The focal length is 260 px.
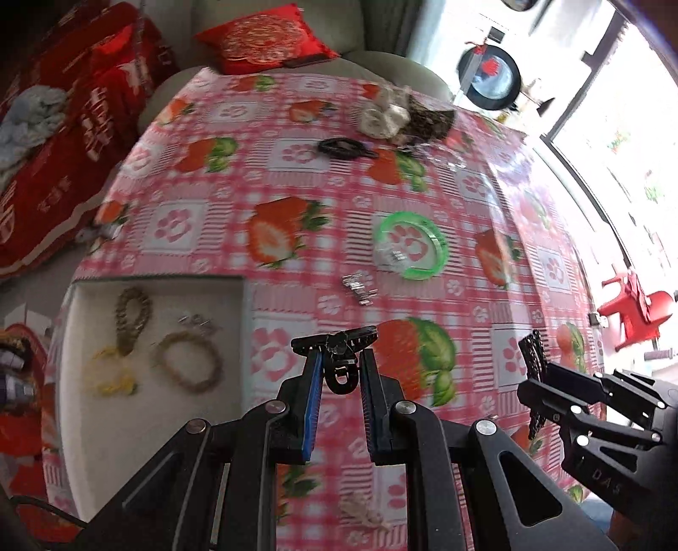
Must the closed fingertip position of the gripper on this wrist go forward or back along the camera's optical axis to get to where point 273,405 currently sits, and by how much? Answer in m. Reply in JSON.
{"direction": "back", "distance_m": 0.052}

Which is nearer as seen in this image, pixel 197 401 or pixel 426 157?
pixel 197 401

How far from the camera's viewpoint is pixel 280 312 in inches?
8.67

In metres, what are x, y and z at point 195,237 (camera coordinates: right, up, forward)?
(-0.152, 0.055, 0.237)

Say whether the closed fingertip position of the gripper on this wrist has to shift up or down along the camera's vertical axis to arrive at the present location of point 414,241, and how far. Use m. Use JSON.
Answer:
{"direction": "up", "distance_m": 0.087}

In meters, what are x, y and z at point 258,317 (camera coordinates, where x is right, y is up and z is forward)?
(-0.071, -0.023, 0.215)

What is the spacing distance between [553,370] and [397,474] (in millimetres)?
152

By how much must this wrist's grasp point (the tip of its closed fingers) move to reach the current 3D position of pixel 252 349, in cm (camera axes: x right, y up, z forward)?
(-7.4, -1.5, 7.3)

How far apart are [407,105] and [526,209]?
0.254 metres

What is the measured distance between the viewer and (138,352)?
17.8cm

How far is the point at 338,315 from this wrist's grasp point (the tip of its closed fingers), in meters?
0.097

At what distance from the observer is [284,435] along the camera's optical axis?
70 mm

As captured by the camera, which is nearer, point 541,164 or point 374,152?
point 374,152

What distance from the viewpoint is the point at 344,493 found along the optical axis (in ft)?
0.551

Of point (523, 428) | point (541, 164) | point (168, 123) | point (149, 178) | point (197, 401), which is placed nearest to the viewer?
point (197, 401)

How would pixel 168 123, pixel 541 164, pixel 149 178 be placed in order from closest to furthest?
pixel 149 178 → pixel 168 123 → pixel 541 164

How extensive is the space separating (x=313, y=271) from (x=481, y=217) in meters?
0.236

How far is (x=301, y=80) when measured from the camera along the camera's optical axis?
39.7cm

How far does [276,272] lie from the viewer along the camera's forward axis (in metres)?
0.234

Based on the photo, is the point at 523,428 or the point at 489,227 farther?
the point at 489,227

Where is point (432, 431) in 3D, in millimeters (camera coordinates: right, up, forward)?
(26, -41, 65)

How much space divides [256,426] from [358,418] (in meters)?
0.147

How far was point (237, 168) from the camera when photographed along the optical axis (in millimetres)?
278

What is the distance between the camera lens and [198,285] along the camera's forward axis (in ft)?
0.638

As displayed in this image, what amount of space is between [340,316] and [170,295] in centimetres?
15.7

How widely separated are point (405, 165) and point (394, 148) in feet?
0.125

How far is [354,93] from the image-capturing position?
0.395 meters
